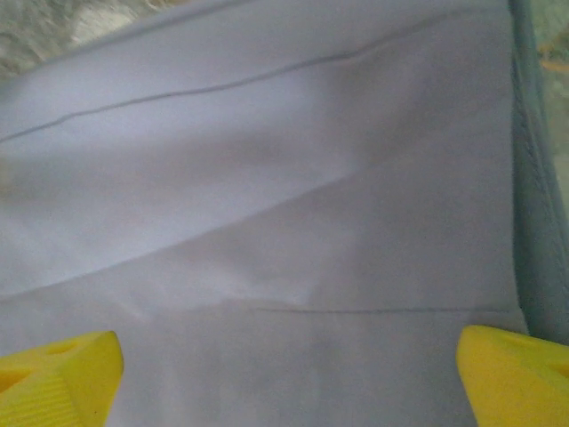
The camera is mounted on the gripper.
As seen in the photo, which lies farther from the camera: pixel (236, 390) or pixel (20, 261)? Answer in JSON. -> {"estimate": "pixel (20, 261)"}
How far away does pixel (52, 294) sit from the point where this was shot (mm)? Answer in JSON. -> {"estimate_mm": 230}
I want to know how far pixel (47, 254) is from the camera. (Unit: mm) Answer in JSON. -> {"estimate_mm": 229}
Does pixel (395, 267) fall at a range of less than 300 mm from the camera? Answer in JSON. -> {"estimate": true}
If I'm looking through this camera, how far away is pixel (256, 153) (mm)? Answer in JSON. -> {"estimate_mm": 152}
